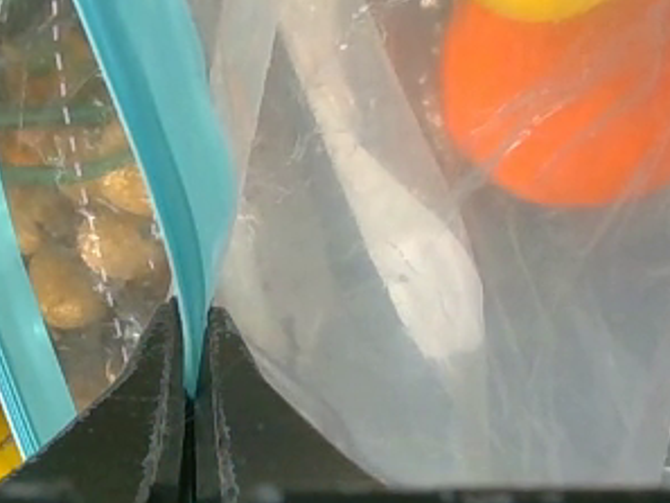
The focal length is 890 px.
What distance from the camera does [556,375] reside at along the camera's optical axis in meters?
0.342

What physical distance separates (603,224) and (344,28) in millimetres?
112

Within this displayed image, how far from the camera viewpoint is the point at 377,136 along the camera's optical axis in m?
0.299

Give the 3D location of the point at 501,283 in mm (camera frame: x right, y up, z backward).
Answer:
(58, -11, -326)

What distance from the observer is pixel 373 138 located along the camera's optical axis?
0.299 metres

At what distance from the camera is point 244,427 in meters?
0.094

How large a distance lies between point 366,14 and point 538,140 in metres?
0.071

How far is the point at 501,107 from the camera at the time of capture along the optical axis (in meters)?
0.301

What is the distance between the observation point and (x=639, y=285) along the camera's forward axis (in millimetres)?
320

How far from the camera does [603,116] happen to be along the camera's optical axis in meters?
0.300

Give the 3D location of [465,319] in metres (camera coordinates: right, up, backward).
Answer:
(0.046, -0.024, -0.329)

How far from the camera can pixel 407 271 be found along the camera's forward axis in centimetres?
31.6

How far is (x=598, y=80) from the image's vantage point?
295 mm

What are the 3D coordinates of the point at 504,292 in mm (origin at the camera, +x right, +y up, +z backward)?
(59, -14, -328)
